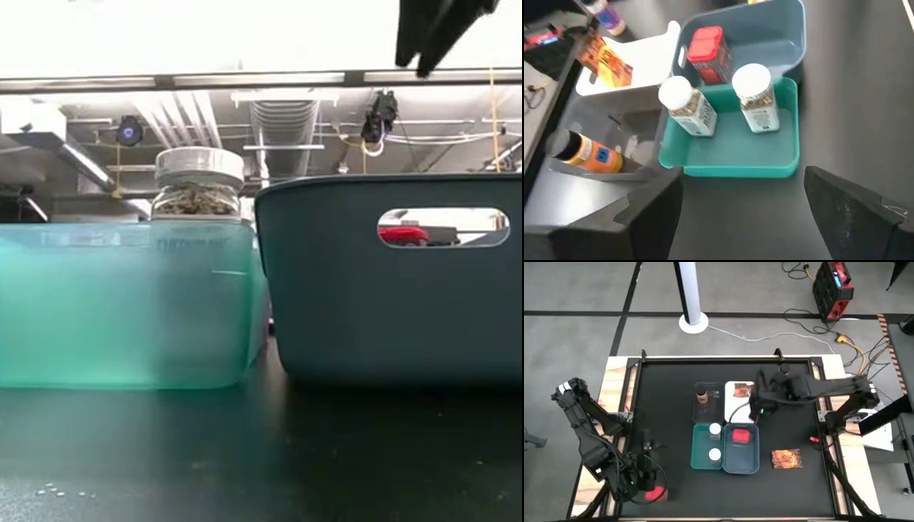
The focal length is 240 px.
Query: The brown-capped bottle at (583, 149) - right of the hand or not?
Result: no
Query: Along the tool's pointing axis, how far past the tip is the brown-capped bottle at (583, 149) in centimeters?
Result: 22.4 centimetres
